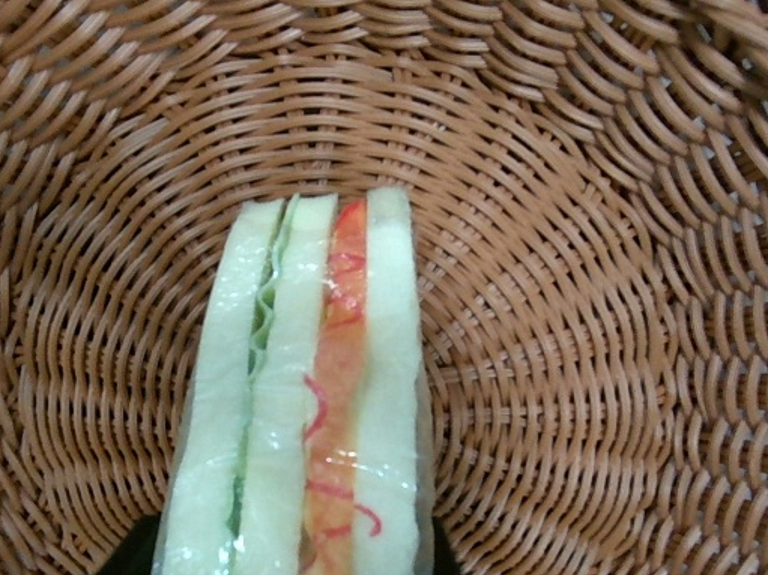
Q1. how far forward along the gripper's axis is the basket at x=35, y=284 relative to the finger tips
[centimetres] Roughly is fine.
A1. 4

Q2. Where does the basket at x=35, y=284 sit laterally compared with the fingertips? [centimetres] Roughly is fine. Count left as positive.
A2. 9

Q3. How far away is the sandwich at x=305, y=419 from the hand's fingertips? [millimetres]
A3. 59

